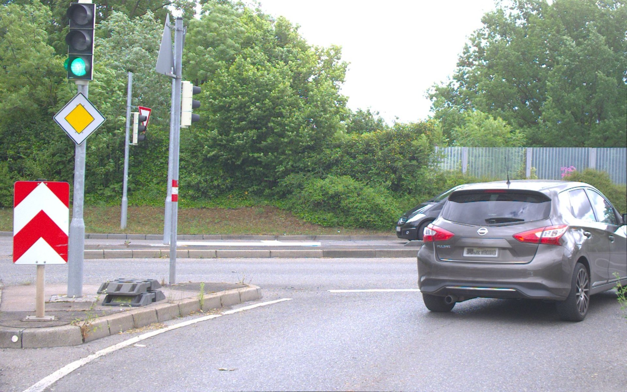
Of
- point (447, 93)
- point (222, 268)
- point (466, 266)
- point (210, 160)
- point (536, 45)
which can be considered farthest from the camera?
point (447, 93)

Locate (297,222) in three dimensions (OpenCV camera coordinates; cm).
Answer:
(-39, 84, 3156)

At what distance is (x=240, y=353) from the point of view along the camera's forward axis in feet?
32.0

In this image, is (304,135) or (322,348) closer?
(322,348)

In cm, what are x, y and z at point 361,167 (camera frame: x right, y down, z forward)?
(147, -70, 3255)

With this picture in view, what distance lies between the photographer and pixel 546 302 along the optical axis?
11.2 m

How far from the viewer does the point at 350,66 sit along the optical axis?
34276 millimetres

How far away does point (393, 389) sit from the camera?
322 inches

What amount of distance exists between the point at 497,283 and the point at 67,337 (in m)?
4.36

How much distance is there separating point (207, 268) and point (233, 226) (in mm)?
12836

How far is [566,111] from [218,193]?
25138mm

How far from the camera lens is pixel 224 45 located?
33.9 m

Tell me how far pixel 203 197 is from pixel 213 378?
2435 centimetres

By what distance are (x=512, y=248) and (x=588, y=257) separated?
3.18 ft

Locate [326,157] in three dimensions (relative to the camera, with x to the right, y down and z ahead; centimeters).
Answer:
(43, -101, 3272)

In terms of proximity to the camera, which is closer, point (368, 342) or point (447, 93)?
point (368, 342)

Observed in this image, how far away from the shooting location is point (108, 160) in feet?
105

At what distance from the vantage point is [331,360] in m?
9.55

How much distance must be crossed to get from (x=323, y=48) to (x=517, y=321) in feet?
73.9

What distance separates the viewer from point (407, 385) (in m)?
8.33

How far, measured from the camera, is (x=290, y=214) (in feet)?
105

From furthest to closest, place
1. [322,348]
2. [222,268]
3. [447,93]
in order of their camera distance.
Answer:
[447,93] > [222,268] > [322,348]

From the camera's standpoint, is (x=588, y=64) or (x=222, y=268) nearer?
(x=222, y=268)
